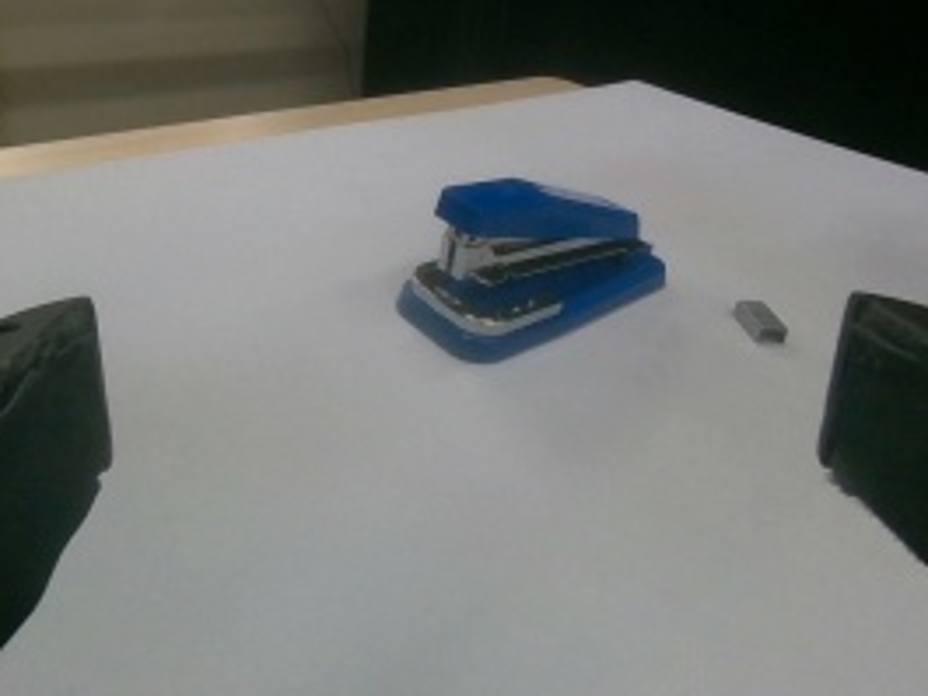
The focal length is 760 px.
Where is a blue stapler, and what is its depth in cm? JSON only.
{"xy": [548, 260], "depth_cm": 33.0}
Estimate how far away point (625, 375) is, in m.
0.305
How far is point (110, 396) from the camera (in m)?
0.263
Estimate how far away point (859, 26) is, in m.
0.808
